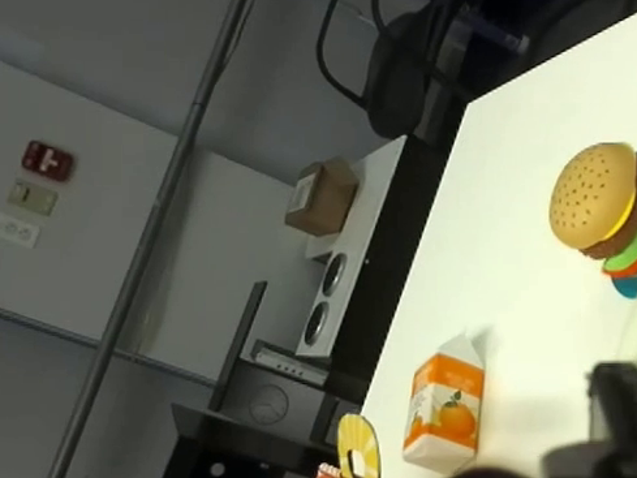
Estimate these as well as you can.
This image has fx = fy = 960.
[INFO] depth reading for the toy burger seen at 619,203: 0.51 metres
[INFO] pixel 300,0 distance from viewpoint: 3.08 metres
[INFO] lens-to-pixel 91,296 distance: 2.75 metres
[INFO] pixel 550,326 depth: 0.64 metres
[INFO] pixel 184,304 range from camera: 2.84 metres
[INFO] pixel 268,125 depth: 3.02 metres
